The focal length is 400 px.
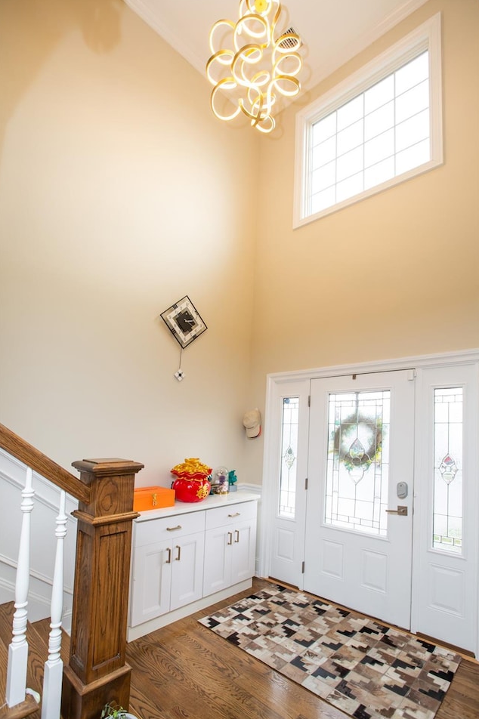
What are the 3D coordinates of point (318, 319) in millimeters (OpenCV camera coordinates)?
(779, -393, 3952)

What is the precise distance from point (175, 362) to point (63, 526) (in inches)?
99.4

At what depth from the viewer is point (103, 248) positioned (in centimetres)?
334

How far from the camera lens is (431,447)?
10.1 feet

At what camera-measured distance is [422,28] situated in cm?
353

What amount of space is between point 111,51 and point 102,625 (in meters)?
4.28

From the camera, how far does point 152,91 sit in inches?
151

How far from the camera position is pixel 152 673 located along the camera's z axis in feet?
7.92

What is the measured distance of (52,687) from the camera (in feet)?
4.35

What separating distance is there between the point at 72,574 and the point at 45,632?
39 centimetres

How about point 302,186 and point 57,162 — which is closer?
point 57,162

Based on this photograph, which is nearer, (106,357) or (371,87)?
(106,357)

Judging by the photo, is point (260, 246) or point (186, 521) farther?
point (260, 246)

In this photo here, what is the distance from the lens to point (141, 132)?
3693mm

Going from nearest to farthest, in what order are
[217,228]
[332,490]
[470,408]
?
1. [470,408]
2. [332,490]
3. [217,228]

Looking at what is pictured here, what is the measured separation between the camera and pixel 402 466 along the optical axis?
320 cm

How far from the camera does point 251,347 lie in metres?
4.61

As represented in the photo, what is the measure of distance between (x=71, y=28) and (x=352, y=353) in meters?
3.58

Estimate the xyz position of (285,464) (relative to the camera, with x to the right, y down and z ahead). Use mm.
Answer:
(466, 1067, 4089)

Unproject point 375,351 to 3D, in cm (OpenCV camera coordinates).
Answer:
(119, -7, 349)

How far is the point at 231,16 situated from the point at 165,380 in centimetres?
363

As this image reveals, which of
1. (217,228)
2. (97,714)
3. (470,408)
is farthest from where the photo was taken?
(217,228)

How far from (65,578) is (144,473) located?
95 cm
